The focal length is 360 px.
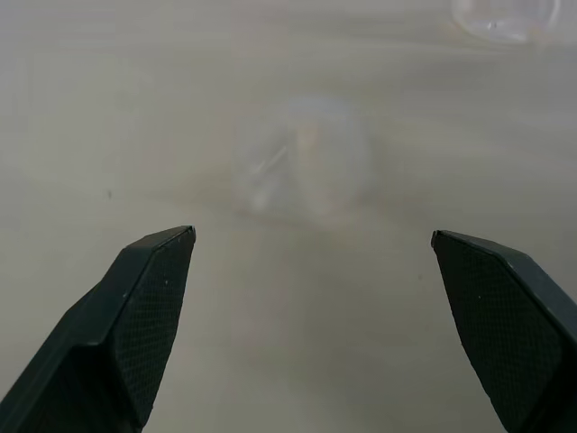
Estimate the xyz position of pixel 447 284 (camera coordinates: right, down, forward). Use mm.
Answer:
(42, 18, 94)

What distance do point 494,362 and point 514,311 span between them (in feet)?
0.042

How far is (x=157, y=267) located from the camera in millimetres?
72

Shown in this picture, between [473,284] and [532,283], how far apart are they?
0.016 meters

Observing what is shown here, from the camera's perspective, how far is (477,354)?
0.078m

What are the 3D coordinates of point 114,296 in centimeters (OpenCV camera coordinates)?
(-3.0, 1.4, 6.2)

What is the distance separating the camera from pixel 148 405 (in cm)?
6.9

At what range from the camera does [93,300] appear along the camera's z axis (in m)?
0.061

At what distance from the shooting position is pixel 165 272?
3.04 inches

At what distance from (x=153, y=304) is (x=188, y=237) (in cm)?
2.9

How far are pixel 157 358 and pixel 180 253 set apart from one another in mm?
26

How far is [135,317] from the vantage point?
2.48 inches

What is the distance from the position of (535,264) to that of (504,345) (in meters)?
0.017

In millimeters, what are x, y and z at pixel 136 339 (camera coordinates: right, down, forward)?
(-27, 22, 63)

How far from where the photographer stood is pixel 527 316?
63mm

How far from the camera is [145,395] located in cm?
6.7

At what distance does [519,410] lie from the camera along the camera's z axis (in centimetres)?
6.4
